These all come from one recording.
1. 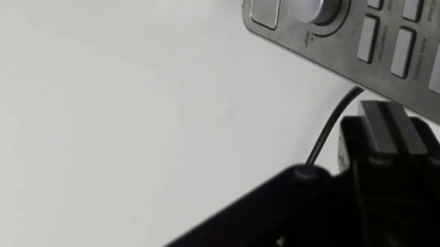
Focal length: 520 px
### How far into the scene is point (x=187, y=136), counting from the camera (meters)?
0.37 meters

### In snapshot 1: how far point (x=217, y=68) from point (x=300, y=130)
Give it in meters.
0.11 meters

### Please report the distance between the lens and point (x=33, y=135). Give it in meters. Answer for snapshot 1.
0.31 meters

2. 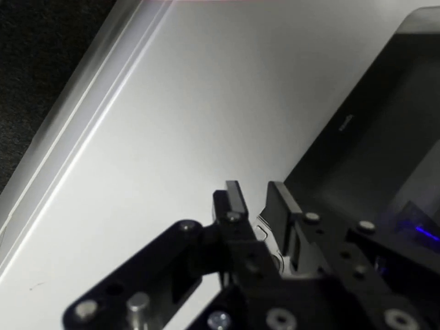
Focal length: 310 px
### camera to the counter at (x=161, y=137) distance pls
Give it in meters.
0.38 meters

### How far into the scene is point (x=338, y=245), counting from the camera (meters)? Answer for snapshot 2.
0.11 meters

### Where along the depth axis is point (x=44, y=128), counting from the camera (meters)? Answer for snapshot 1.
0.31 meters

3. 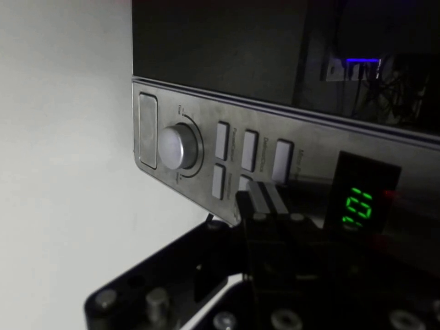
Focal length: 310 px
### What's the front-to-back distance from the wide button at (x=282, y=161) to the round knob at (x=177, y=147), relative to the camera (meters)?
0.05 meters

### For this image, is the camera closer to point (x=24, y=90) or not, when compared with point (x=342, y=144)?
no

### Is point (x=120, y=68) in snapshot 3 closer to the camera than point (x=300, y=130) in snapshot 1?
yes

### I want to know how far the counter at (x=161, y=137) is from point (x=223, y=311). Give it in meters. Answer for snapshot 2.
0.32 meters

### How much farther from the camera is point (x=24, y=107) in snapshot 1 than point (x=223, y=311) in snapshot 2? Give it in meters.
0.22 meters

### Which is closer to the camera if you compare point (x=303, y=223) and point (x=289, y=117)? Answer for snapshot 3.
point (x=303, y=223)

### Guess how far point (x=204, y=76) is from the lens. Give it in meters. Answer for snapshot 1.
0.36 meters

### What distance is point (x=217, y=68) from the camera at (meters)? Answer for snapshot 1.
0.36 meters

